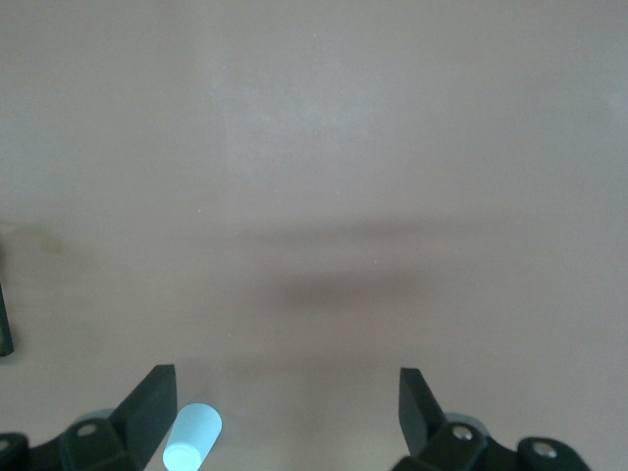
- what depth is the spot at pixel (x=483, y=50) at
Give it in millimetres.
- It's roughly 512 mm from the lens.
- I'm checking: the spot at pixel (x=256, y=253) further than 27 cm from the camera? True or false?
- true
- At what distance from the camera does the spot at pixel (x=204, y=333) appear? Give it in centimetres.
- 59.7 cm from the camera.
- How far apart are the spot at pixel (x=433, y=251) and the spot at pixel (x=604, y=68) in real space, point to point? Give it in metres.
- Roughly 0.339 m in a straight line.
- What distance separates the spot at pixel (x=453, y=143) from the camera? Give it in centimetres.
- The depth is 53.6 cm.
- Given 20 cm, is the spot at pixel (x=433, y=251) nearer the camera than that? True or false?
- false
